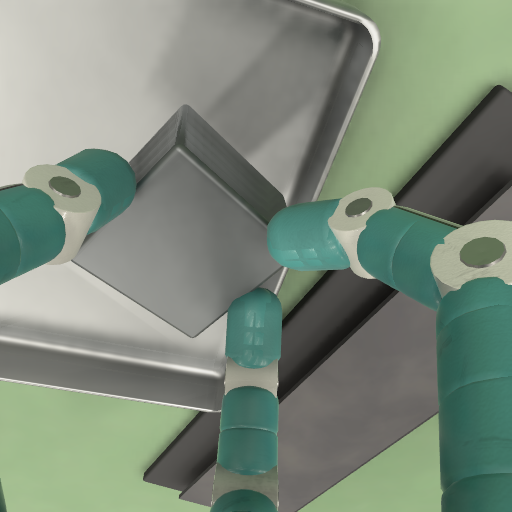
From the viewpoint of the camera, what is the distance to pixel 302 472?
1.054 feet

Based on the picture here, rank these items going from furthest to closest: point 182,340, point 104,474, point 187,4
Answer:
1. point 104,474
2. point 182,340
3. point 187,4

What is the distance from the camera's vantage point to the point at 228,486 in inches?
4.75

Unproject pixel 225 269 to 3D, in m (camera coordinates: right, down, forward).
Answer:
(-0.009, 0.004, 0.137)

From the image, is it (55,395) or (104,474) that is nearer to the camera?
(55,395)

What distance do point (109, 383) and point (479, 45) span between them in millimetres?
248

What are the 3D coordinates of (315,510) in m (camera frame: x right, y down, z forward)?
(0.055, 0.234, 0.408)

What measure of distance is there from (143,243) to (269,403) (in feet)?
0.200

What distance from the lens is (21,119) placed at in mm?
186

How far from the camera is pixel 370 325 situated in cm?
23.3

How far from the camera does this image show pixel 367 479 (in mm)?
376

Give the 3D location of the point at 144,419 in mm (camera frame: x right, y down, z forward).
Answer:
(-80, 117, 319)

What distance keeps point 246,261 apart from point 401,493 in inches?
13.98

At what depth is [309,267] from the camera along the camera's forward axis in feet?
0.386

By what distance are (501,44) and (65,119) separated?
178 mm

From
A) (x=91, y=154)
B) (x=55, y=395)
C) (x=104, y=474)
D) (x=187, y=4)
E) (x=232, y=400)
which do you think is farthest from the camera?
(x=104, y=474)

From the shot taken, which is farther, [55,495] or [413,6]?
[55,495]

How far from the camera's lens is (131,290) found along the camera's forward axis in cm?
13.8

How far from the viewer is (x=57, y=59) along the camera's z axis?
172mm

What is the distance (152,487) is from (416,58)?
0.373 metres

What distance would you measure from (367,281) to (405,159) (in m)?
0.067

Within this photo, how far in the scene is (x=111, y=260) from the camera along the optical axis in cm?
13.1

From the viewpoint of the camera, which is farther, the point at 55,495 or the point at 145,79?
the point at 55,495
